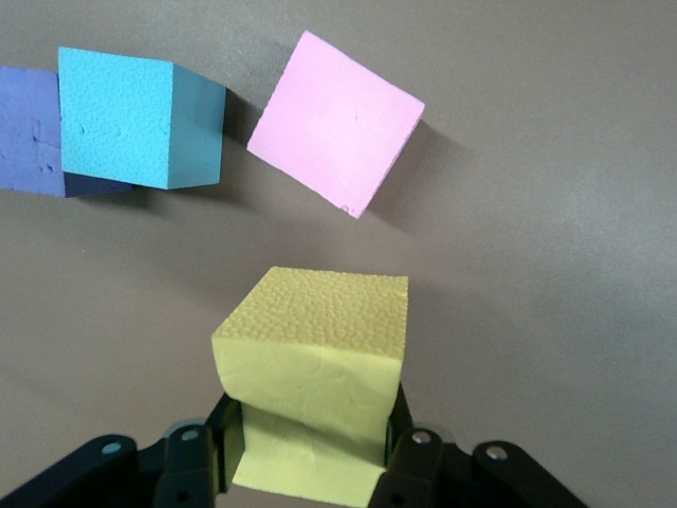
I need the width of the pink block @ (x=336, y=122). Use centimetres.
Around 6.4cm.
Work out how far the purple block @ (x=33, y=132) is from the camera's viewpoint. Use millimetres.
Around 208mm.
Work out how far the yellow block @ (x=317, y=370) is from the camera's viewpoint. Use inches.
Around 4.9in.
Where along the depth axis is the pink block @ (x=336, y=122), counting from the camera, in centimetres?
Around 18.7cm.
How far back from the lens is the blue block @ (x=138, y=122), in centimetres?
Around 19.7cm.
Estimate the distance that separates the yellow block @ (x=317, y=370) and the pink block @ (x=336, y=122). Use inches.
Around 4.5in.
